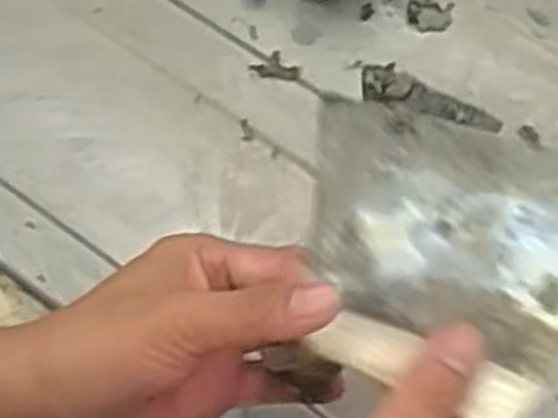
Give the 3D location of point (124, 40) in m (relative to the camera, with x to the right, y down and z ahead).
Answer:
(-0.094, -0.103, 0.604)

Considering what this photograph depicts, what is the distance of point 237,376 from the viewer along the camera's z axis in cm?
42.2

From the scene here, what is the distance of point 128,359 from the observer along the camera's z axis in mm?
352

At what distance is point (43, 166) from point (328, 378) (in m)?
0.246

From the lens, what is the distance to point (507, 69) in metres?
0.584

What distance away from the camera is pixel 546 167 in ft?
1.138

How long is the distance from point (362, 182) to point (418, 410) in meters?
0.093

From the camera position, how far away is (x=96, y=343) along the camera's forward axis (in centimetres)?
35.4

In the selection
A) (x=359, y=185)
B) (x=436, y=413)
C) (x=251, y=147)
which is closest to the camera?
(x=436, y=413)

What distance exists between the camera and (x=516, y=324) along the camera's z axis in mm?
342

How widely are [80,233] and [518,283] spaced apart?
0.294 meters

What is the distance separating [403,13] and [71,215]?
0.234 meters

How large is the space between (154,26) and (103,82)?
48 mm

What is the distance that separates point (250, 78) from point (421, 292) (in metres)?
0.257

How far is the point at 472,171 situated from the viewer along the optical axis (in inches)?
14.20

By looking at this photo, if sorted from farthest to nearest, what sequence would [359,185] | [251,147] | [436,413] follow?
1. [251,147]
2. [359,185]
3. [436,413]

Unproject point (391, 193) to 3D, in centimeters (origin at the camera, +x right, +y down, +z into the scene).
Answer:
(4.3, -0.6, 37.5)

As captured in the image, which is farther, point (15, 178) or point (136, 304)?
point (15, 178)

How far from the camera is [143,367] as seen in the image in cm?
35.3

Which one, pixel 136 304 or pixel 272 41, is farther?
pixel 272 41

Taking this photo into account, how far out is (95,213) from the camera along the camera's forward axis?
562 mm

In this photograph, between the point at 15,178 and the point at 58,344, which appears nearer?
the point at 58,344

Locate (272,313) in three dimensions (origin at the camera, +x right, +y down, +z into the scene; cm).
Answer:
(-0.2, 3.7, 34.5)
